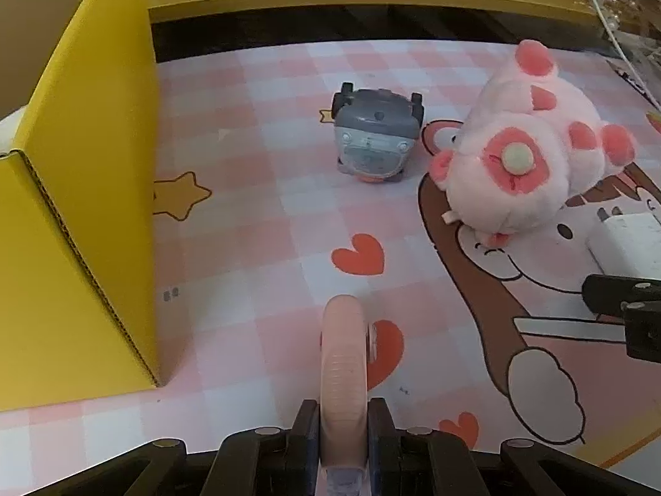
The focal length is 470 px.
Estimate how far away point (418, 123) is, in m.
0.202
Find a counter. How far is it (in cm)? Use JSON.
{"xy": [254, 216], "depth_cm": 22.2}
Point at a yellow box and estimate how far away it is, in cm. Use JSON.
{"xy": [4, 267], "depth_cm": 9.2}
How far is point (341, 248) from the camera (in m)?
0.215
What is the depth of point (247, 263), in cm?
20.6
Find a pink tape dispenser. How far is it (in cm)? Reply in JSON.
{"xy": [343, 366], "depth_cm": 15.0}
